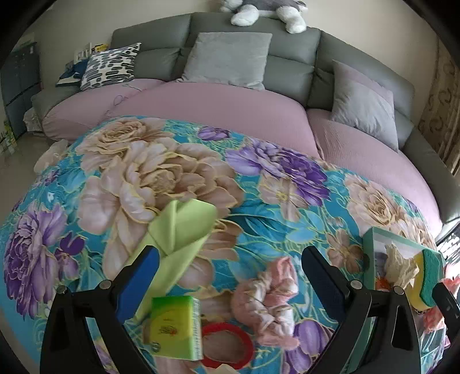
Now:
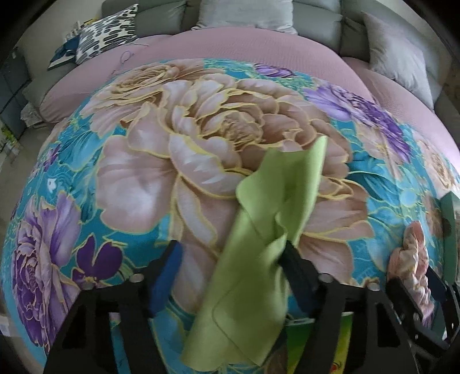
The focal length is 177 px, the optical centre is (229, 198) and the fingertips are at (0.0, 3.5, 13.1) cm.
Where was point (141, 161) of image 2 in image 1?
[105, 195]
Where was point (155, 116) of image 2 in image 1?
[118, 168]
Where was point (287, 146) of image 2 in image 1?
[185, 196]
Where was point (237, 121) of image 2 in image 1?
[162, 178]
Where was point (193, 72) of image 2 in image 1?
[152, 134]
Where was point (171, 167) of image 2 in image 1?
[118, 202]
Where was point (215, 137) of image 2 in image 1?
[146, 187]
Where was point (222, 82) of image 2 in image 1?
[167, 146]
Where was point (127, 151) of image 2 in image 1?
[99, 188]
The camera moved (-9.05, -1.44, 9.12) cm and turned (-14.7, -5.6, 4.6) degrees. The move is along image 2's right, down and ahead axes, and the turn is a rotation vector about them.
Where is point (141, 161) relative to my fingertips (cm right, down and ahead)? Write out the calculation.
Same point in image 1: (105, 195)
Lens distortion: too large to triangulate
Estimated depth ≈ 14.2 cm
Right of the camera ≈ -7.8 cm
Down from the camera ≈ -3.3 cm
From the fingertips = (right, down, depth) − fingertips = (-7.8, -3.3, 14.2) − (0.0, 3.5, 13.1) = (-7.8, -6.8, 1.1) cm
If I closed now, would that point be between the fingertips? no
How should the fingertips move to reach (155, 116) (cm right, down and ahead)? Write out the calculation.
Same point in image 1: (118, 168)
Lens distortion: too large to triangulate
Estimated depth ≈ 16.6 cm
Right of the camera ≈ -8.0 cm
Down from the camera ≈ -8.8 cm
From the fingertips = (right, down, depth) − fingertips = (-8.0, -8.8, 16.6) − (0.0, 3.5, 13.1) = (-8.0, -12.3, 3.5) cm
If I closed now, would that point be between the fingertips? no
